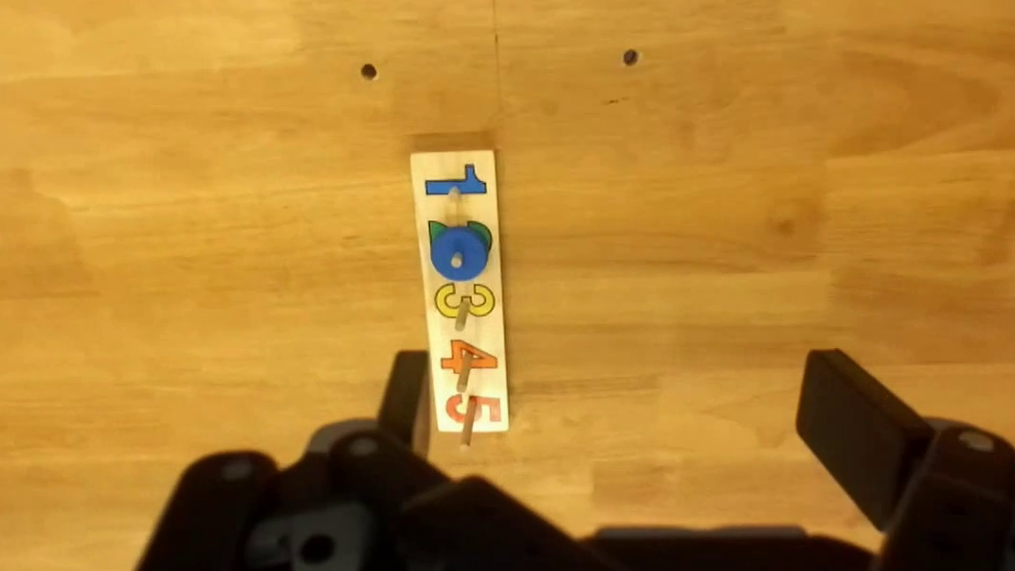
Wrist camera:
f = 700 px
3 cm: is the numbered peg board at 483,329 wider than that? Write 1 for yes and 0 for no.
1
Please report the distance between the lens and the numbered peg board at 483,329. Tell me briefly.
The distance from the camera to the numbered peg board at 483,329 is 50 cm.
